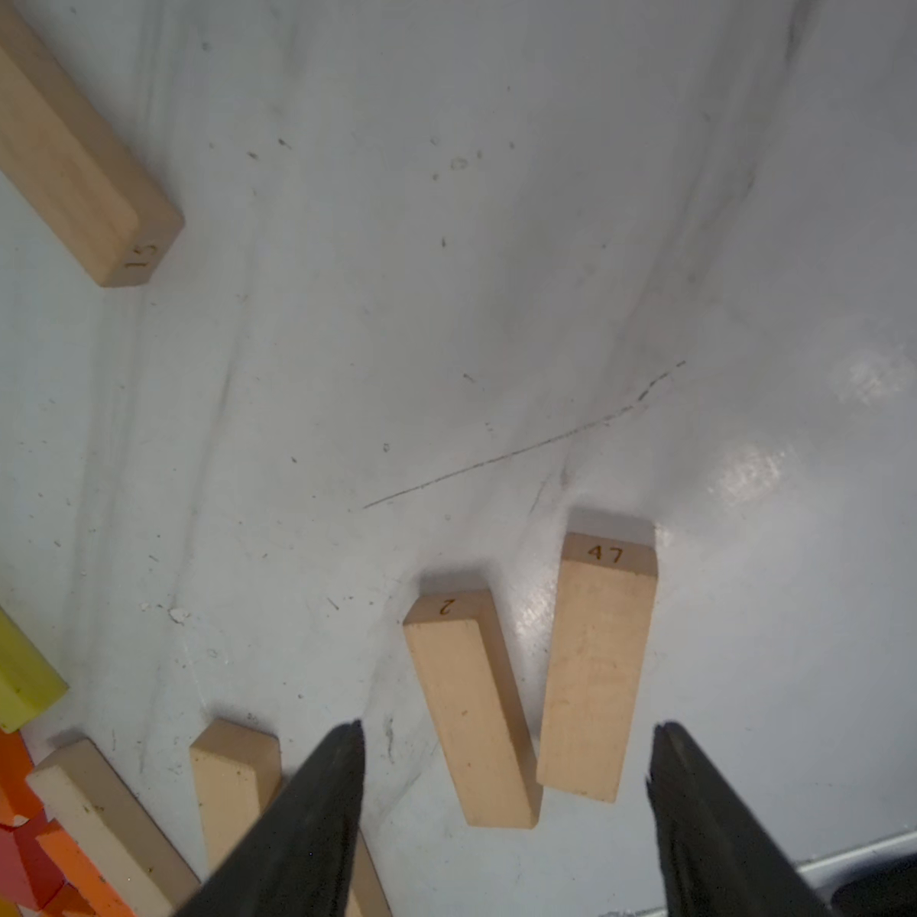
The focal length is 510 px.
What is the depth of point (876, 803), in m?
0.147
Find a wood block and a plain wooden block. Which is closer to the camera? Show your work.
Wood block: at (453, 628), depth ≈ 14.5 cm
Plain wooden block: at (81, 791), depth ≈ 22.2 cm
Comparison: 14.5 < 22.2
Closer to the camera: wood block
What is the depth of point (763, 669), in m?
0.143
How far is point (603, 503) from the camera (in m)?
0.138
